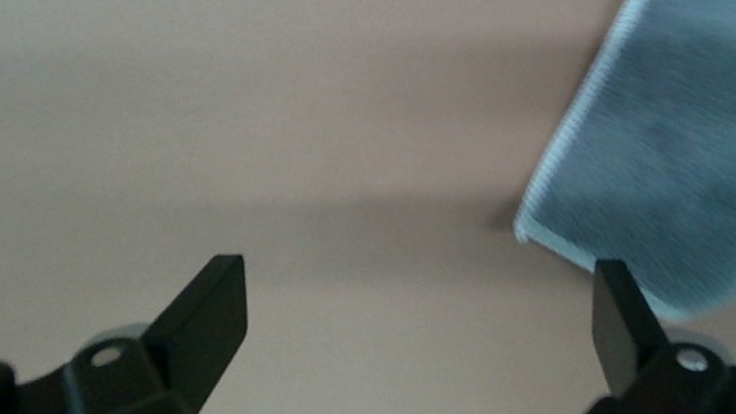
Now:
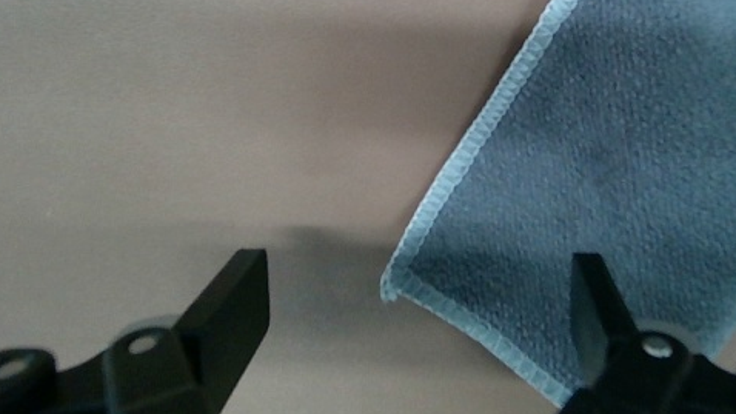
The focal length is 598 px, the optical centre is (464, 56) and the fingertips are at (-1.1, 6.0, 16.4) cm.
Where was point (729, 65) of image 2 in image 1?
out of view
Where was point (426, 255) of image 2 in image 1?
[543, 208]
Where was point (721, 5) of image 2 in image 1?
[735, 20]
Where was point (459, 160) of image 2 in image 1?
[561, 142]
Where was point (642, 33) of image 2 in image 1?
[681, 44]
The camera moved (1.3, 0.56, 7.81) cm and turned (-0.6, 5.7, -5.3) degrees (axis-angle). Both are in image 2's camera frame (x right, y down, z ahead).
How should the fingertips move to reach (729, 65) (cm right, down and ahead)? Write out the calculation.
Same point in image 1: out of view, so can't triangulate
Estimated depth ≈ 15.7 cm
Right of the camera = (x - centre x) * depth / focal length = (729 - 464) * 15.7 / 598 = 7.0 cm
Down from the camera = (y - centre y) * depth / focal length = (65 - 56) * 15.7 / 598 = 0.2 cm
Offset = (right, down, depth) - fingertips = (7.0, 0.2, 15.7) - (-1.1, 6.0, 16.4) = (8.1, -5.8, -0.7) cm
Between the fingers? no
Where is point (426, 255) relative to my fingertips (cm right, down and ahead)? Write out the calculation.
Same point in image 1: (543, 208)
Lens distortion: small
Without the rotation = (543, 208) rotated by (0.6, -5.7, 5.3) degrees = (469, 204)
Parallax in y = 204 - 255 = -51 px
Pixels from centre = 204 - 56 = 148 px
Depth = (focal length * move down - pixels from centre * move ahead) / parallax = (598 * 0.56 - 148 * 7.81) / (-51) = (334.88 - 1155.88) / (-51) = -821 / (-51) = 16.1 cm
Right of the camera = (x - centre x) * depth / focal length = (426 - 464) * 16.1 / 598 = -1.0 cm
Down from the camera = (y - centre y) * depth / focal length = (255 - 56) * 16.1 / 598 = 5.4 cm
Offset = (right, down, depth) - fingertips = (-1.0, 5.4, 16.1) - (-1.1, 6.0, 16.4) = (0.1, -0.6, -0.3) cm
Between the fingers? yes
